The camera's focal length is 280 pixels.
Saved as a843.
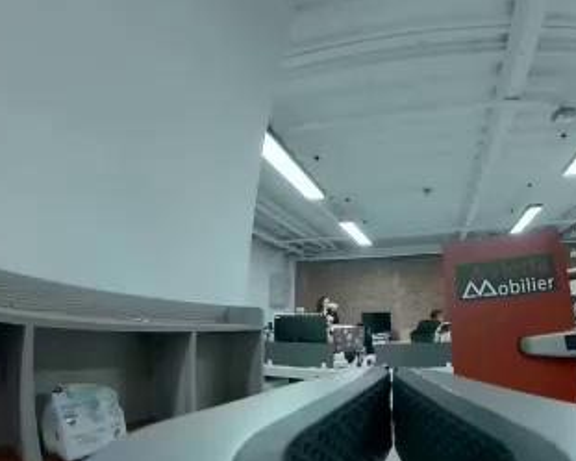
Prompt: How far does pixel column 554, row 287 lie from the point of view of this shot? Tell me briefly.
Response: Close to 24.7cm.

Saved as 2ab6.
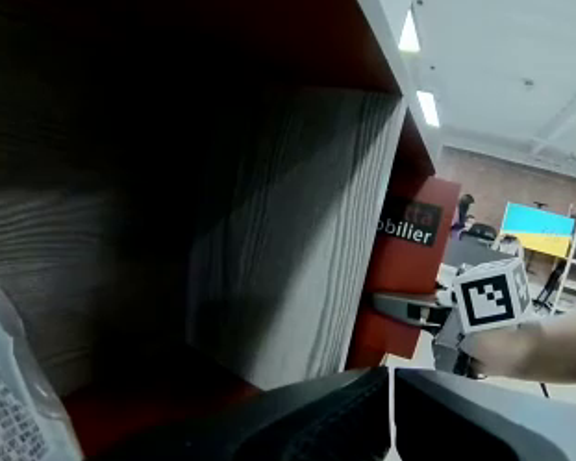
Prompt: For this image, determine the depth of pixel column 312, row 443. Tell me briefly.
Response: Its depth is about 6.6cm.

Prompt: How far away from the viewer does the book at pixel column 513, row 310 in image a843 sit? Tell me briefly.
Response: 27.4cm from the camera.

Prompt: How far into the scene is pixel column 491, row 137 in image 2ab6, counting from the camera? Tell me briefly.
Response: The depth is 334.4cm.

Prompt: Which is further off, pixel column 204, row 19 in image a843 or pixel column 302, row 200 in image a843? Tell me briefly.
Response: Pixel column 302, row 200 in image a843, it's more distant.

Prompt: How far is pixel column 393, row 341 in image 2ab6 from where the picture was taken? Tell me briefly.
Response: Estimated at 35.1cm.

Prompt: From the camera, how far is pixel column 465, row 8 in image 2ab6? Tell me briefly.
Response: I'd estimate 154.2cm.

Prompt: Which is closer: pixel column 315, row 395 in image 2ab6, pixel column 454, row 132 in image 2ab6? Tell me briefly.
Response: Pretty sure it's pixel column 315, row 395 in image 2ab6.

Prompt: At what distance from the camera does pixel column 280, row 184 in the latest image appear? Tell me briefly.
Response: Around 17.0cm.

